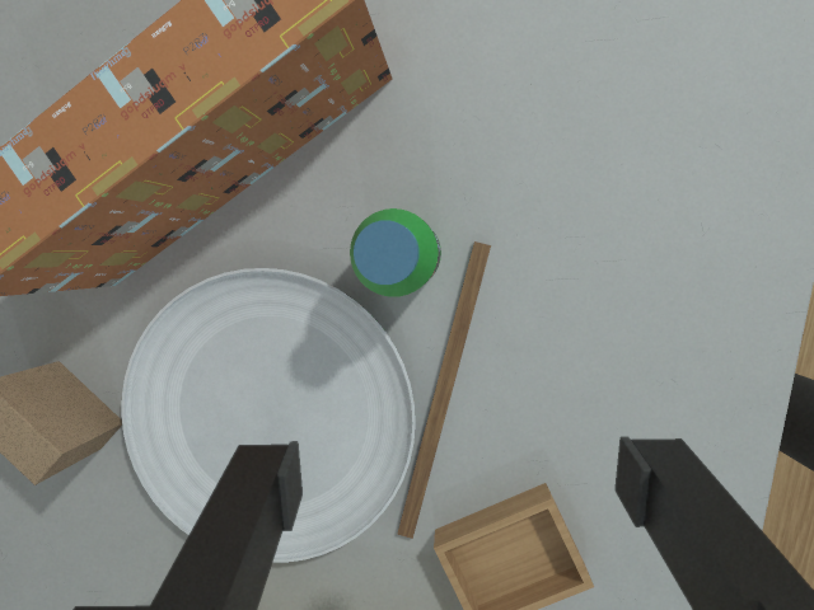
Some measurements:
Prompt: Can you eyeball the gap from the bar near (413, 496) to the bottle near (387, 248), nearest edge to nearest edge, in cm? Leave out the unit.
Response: 1.8

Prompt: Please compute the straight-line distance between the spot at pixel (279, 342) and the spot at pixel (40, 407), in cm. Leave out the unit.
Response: 15.0

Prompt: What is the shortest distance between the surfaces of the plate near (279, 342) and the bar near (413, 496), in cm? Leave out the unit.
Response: 0.9

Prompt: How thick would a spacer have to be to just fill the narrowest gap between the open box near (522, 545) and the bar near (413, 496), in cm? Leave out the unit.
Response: 1.3

